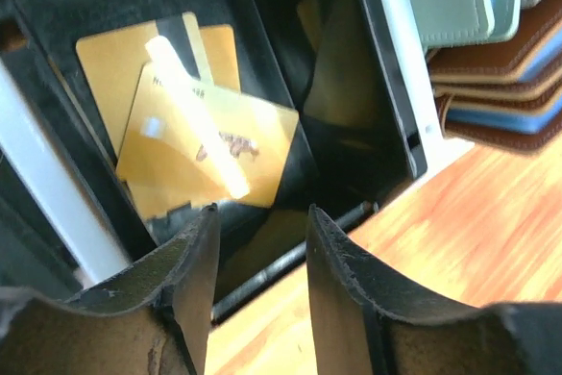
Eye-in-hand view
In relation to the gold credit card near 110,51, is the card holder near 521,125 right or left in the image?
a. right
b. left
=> a.
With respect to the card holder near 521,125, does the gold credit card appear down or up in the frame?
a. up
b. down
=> a.
